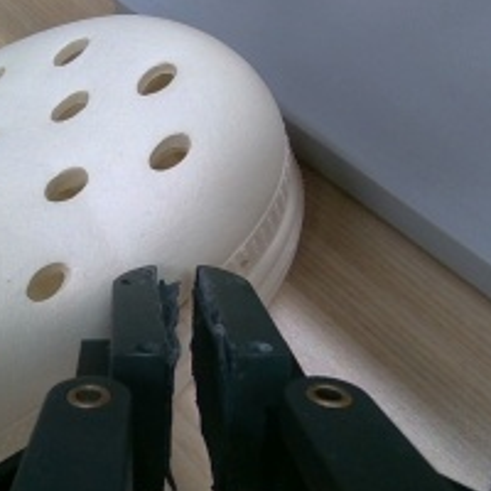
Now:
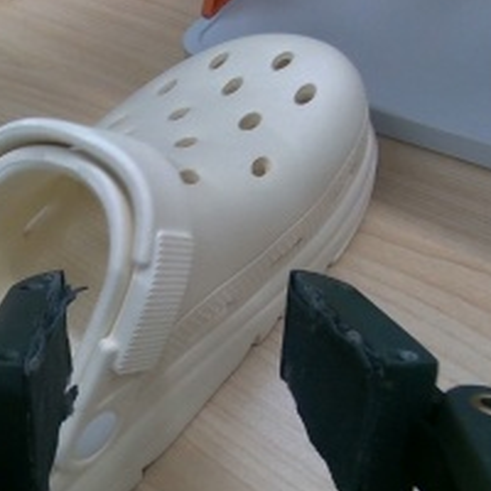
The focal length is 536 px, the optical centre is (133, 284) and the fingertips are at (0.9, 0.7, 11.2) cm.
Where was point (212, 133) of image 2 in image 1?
out of view
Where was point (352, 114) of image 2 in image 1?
[244, 193]
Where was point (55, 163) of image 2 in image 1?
out of view
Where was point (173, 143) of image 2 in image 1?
out of view
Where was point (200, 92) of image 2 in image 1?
[23, 104]
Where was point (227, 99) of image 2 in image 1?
[53, 130]
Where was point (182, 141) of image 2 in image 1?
out of view
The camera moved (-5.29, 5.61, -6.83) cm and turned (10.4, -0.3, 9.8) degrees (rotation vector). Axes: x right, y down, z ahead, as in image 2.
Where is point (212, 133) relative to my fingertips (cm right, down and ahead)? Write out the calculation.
Same point in image 1: out of view, so can't triangulate
Depth by eye ≈ 17.5 cm
Right of the camera = (x - centre x) · depth / focal length = (212 - 133) · 17.5 / 536 = 2.6 cm
Down from the camera = (y - centre y) · depth / focal length = (133 - 284) · 17.5 / 536 = -4.9 cm
Offset = (right, down, depth) - fingertips = (2.6, -4.9, 17.5) - (0.9, 0.7, 11.2) = (1.7, -5.6, 6.3) cm
Would closing now pinch that exact spot? no
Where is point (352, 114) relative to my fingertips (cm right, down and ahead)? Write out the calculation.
Same point in image 1: (244, 193)
Lens distortion: small
With the camera's turn undone = (244, 193) rotated by (-10.4, 0.3, -9.8) degrees = (236, 273)
Shift in y = 273 - 114 = 159 px
Pixels from centre = 273 - 284 = -11 px
Depth = (focal length · move down - pixels from centre · move ahead) / shift = (536 · 5.61 - (-11) · (-6.83)) / 159 = (3006.96 - 75.13) / 159 = 2931.83 / 159 = 18.4 cm
Right of the camera = (x - centre x) · depth / focal length = (352 - 133) · 18.4 / 536 = 7.5 cm
Down from the camera = (y - centre y) · depth / focal length = (114 - 284) · 18.4 / 536 = -5.8 cm
Offset = (right, down, depth) - fingertips = (7.5, -5.8, 18.4) - (0.9, 0.7, 11.2) = (6.6, -6.5, 7.2) cm
Would closing now pinch that exact spot? no
